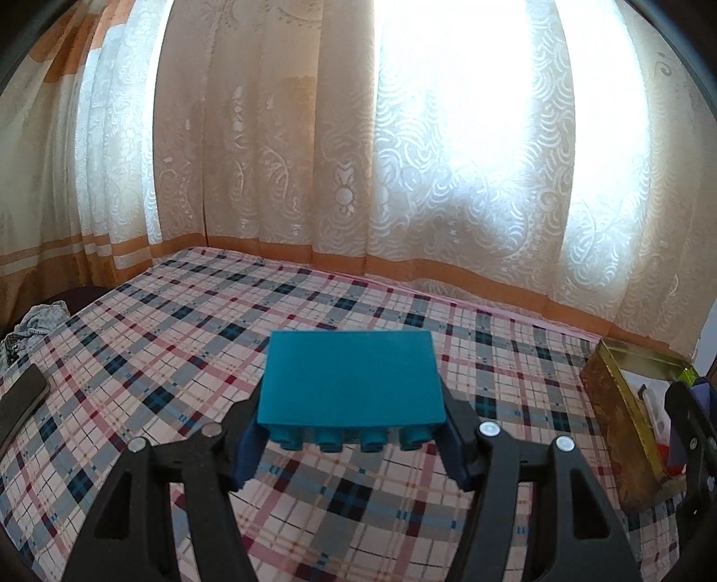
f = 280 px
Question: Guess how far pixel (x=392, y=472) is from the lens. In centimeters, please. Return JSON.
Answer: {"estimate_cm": 14.8}

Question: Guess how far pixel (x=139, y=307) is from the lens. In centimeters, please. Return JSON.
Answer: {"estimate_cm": 28.2}

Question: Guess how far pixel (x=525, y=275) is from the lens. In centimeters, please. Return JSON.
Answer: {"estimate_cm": 33.0}

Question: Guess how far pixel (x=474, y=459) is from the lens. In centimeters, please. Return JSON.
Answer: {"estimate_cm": 6.6}

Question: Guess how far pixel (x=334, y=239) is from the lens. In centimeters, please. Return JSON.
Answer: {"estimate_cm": 40.1}

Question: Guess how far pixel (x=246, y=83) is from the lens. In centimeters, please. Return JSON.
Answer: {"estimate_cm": 30.7}

